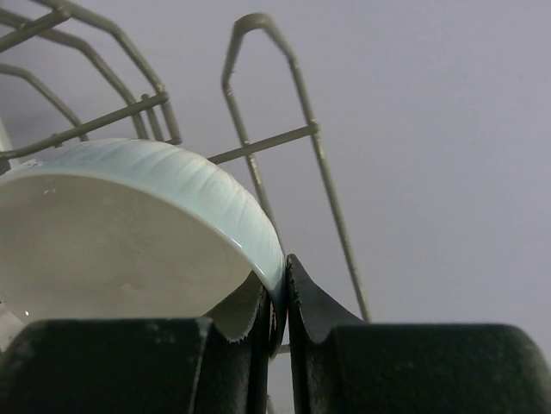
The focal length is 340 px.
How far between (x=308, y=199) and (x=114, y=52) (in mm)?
188

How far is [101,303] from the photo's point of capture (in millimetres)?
156

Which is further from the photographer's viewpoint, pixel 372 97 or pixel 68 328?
pixel 372 97

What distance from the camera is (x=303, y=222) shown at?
0.889 ft

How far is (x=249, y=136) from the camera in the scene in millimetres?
260

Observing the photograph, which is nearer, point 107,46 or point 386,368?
point 386,368

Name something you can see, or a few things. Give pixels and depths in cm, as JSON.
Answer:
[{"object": "white bowl", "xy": [129, 233], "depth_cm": 14.6}]

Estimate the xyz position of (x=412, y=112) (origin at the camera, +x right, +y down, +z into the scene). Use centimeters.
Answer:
(9.3, -7.1, 24.1)

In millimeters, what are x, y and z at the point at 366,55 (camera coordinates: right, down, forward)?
(59, -110, 236)

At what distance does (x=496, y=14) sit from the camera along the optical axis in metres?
0.22

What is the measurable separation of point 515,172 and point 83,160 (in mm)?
269

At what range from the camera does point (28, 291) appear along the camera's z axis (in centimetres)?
13.9

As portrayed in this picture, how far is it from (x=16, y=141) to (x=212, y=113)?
16.5 cm

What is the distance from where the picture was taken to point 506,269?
25.9cm

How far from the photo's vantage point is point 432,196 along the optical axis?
0.25m

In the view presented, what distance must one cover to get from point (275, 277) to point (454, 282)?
0.21 m

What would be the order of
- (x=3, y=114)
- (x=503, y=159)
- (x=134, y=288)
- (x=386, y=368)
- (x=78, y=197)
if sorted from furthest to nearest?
(x=3, y=114), (x=503, y=159), (x=134, y=288), (x=78, y=197), (x=386, y=368)

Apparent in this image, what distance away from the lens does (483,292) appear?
0.27 metres
